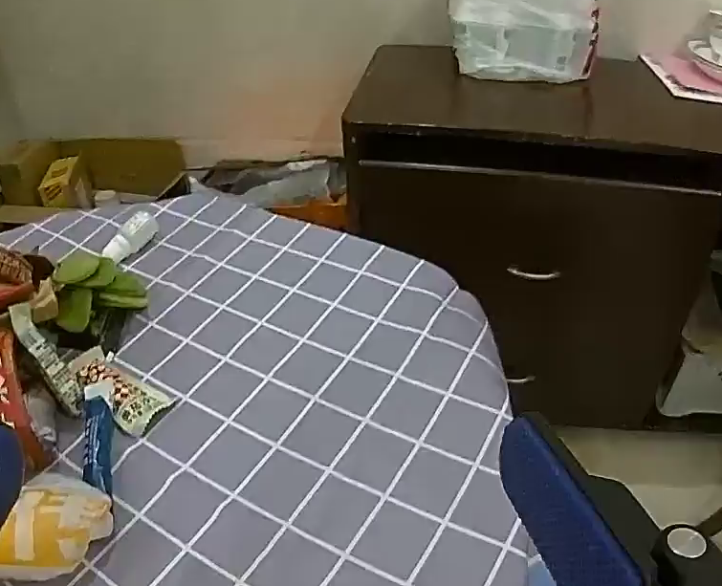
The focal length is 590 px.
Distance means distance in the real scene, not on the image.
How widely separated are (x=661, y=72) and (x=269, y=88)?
82.7 centimetres

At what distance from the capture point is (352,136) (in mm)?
815

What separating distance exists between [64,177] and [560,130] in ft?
3.726

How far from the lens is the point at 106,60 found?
1254 millimetres

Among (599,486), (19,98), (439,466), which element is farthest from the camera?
(19,98)

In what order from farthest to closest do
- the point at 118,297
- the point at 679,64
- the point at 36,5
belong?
the point at 36,5, the point at 679,64, the point at 118,297

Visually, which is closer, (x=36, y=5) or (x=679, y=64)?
(x=679, y=64)

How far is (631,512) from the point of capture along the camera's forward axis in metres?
0.084

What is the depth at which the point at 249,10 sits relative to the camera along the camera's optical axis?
113.0 centimetres

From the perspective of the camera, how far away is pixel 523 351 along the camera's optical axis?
101.2 centimetres

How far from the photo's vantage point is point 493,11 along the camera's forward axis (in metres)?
0.858

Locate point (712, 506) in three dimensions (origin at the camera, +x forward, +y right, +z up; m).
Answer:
(0.977, 0.721, -0.428)

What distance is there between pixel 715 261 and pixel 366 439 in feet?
3.831

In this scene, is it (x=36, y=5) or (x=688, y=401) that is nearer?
(x=688, y=401)

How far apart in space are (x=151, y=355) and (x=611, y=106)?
30.72 inches

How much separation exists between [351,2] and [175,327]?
0.928 meters

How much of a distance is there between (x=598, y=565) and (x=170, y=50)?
136.5 centimetres

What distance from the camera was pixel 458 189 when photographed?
820mm

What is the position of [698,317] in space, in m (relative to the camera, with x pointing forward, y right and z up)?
(1.020, 0.665, -0.057)

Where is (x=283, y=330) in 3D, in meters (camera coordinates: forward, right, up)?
(0.388, -0.051, -0.025)

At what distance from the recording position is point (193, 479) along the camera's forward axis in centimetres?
29.6

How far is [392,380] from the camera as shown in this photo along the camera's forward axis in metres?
0.351
